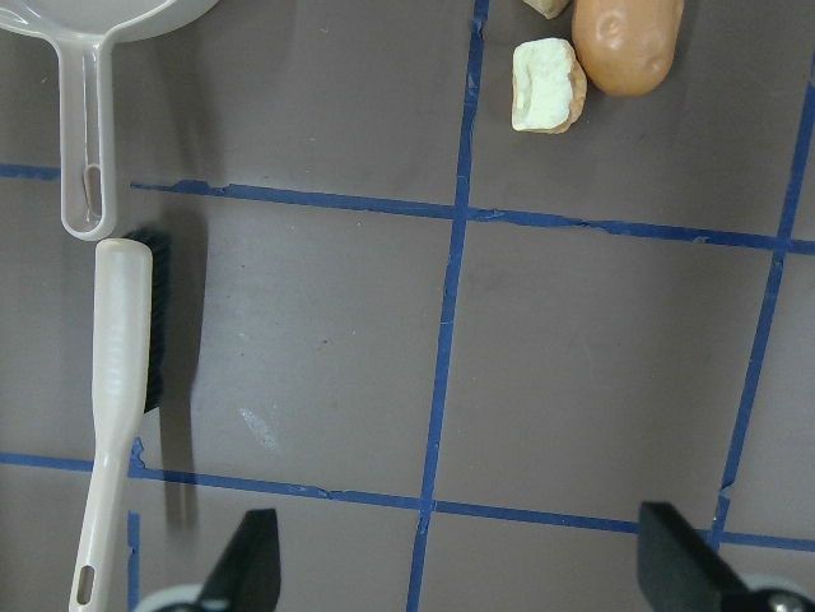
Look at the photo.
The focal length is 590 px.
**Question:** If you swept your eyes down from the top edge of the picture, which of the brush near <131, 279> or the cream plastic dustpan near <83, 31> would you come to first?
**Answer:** the cream plastic dustpan

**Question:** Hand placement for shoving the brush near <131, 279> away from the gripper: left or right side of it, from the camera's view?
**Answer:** right

